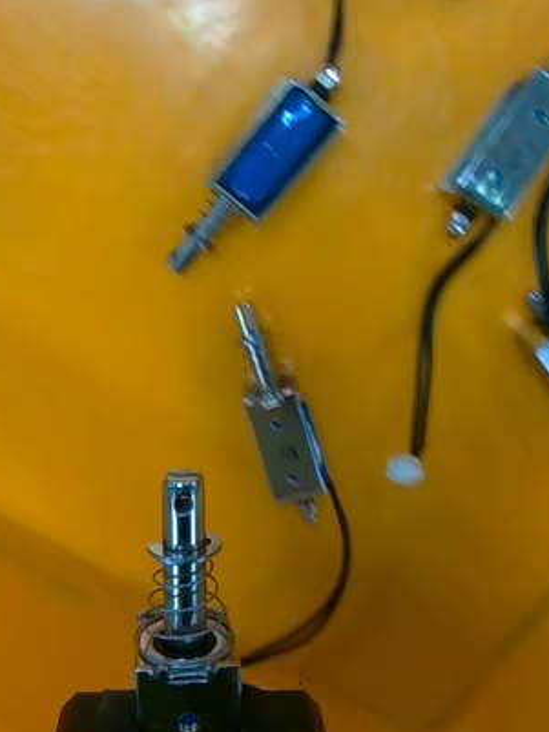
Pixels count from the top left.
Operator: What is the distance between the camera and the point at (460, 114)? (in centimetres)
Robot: 17.5 centimetres
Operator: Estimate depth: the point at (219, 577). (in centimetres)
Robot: 21.0 centimetres
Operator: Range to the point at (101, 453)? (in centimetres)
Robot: 19.6 centimetres
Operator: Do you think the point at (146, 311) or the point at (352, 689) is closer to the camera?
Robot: the point at (146, 311)
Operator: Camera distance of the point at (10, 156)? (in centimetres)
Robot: 17.2 centimetres
